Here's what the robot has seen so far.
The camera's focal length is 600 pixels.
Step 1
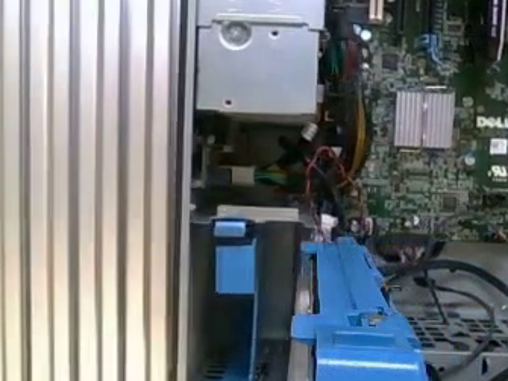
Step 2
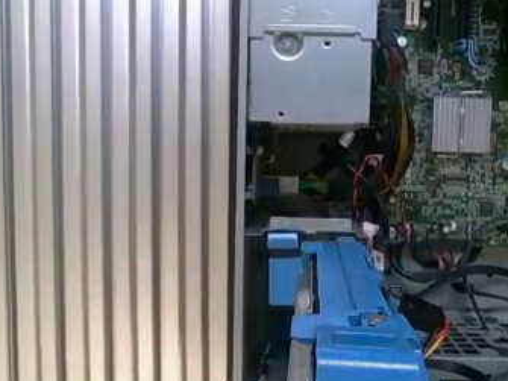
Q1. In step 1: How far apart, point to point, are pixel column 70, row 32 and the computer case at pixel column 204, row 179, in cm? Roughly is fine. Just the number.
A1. 23

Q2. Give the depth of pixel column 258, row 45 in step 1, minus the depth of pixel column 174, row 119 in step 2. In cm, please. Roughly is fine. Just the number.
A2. -18

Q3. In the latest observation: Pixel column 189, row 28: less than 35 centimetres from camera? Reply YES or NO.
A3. NO

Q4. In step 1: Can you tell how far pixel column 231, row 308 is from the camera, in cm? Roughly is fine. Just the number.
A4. 40

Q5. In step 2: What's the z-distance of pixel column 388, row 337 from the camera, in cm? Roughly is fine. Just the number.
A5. 11

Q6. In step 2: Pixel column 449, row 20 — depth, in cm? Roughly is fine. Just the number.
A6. 45

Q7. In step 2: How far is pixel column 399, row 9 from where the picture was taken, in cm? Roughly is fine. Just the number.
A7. 45

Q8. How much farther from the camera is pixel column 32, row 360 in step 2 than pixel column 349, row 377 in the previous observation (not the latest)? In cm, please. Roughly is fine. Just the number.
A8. 41

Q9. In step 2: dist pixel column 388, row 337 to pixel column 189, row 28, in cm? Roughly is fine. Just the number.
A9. 42

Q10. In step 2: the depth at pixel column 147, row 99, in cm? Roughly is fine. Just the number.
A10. 50

